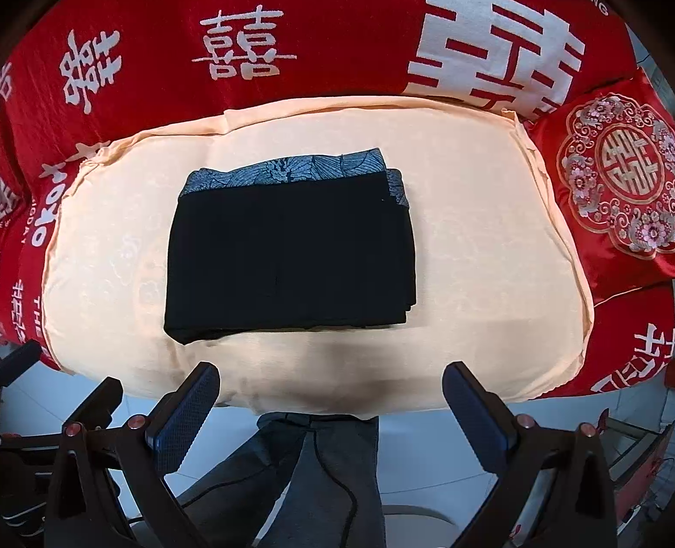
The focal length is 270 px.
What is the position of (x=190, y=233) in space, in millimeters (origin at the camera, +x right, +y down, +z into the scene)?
(-169, -48, 272)

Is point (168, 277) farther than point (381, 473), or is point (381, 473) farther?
point (381, 473)

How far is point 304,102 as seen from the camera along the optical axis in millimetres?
398

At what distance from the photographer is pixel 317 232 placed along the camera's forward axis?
26.5 centimetres

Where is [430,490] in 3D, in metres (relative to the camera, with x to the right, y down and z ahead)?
(0.364, 0.813, 0.717)

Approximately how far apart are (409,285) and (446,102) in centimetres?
37.5

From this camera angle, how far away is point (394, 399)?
1.073ft

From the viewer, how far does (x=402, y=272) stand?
0.848 ft

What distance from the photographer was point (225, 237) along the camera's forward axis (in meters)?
0.269

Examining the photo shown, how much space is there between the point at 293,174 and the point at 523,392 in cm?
49.0

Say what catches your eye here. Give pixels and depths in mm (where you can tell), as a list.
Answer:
- red bedspread (337, 42)
- peach cushion (488, 254): 334 mm
- pants (289, 245): 264 mm

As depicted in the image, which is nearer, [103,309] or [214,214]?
[214,214]

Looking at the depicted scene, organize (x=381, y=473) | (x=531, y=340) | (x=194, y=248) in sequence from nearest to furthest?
1. (x=194, y=248)
2. (x=531, y=340)
3. (x=381, y=473)

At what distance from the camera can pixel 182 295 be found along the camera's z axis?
0.264 meters

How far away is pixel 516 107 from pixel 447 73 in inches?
7.13

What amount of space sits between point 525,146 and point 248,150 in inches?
20.55

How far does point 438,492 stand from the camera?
0.715 meters

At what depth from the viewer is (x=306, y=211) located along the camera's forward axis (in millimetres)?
270
